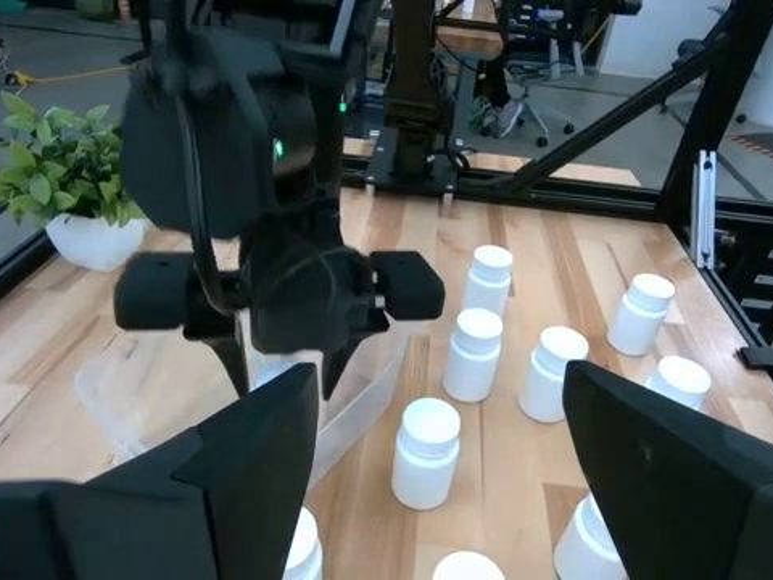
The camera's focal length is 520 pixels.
**How far away from the fingertips is the cap located at (651, 290)? Don't use digits.**
sixteen inches

**How far does the TCP still need to travel forward to reach the level of the bottle located at (430, 429)? Don't use digits.**
seven inches

**Along the gripper frame's vertical axis, how far is the bottle located at (430, 429) from where the gripper points? Don't use digits.**
down by five inches

